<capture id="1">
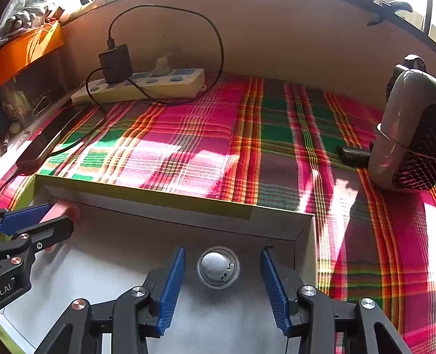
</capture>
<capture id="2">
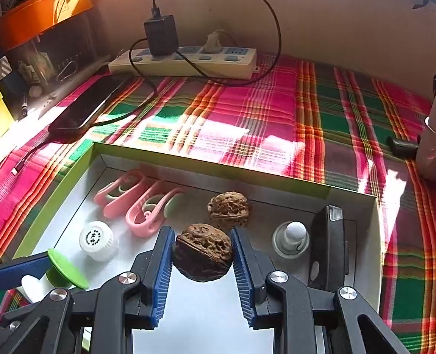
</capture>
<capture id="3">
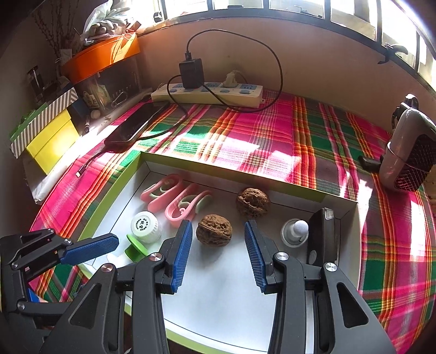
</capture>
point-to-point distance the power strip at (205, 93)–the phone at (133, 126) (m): 0.156
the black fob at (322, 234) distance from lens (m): 0.112
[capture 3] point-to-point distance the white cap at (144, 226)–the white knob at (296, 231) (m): 0.128
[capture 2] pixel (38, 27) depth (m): 0.263
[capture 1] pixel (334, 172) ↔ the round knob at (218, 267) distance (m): 0.157
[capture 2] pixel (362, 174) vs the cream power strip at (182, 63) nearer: pixel (362, 174)
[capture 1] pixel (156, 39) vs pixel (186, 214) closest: pixel (186, 214)
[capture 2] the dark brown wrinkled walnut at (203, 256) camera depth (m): 0.104
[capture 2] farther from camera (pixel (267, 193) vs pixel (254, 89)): pixel (254, 89)
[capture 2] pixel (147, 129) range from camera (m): 0.250
